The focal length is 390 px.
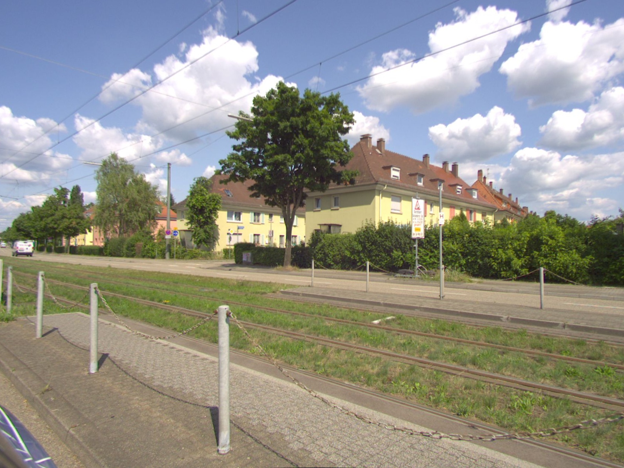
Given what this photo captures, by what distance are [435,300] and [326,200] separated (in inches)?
909

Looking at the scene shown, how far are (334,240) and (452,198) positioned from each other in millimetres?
19397

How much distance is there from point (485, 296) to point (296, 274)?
1311 cm

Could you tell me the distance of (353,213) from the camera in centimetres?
3222

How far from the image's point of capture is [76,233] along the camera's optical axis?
2986 inches

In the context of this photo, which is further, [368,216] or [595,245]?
[368,216]

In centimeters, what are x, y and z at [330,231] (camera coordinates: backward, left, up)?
(-3239, -161, 20)

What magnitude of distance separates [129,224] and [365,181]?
152ft

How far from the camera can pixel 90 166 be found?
38.6 m

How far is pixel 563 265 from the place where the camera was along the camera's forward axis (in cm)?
1694

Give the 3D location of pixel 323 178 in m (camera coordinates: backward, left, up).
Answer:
(-26.63, -0.77, 3.69)

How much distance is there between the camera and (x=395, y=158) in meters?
39.6

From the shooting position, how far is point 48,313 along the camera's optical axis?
836cm

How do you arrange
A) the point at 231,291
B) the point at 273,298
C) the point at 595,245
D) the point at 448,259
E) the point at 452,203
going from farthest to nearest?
the point at 452,203
the point at 448,259
the point at 595,245
the point at 231,291
the point at 273,298

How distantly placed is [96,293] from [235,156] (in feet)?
47.5

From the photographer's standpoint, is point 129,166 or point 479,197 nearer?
point 479,197

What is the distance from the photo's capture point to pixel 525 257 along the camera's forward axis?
726 inches

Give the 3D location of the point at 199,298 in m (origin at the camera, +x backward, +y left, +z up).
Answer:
(-12.03, 3.46, -1.94)

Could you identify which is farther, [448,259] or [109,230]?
[109,230]

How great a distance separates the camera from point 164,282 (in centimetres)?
1777

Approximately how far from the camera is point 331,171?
2587 centimetres

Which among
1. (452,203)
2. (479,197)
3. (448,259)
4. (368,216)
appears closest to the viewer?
(448,259)

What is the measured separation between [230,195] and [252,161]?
80.6 feet
